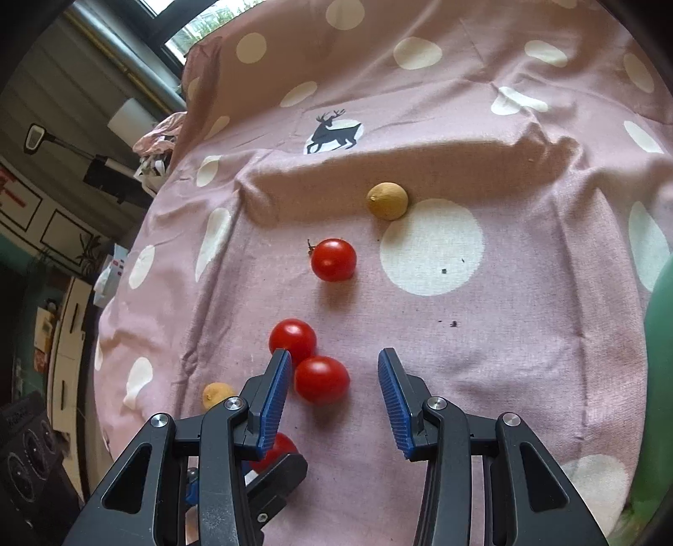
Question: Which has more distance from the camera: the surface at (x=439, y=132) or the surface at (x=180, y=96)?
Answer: The surface at (x=180, y=96)

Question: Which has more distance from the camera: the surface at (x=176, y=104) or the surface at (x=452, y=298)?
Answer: The surface at (x=176, y=104)

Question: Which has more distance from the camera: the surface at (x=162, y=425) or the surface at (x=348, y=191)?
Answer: The surface at (x=348, y=191)

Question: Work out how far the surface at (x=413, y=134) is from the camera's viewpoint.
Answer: 7.4 inches

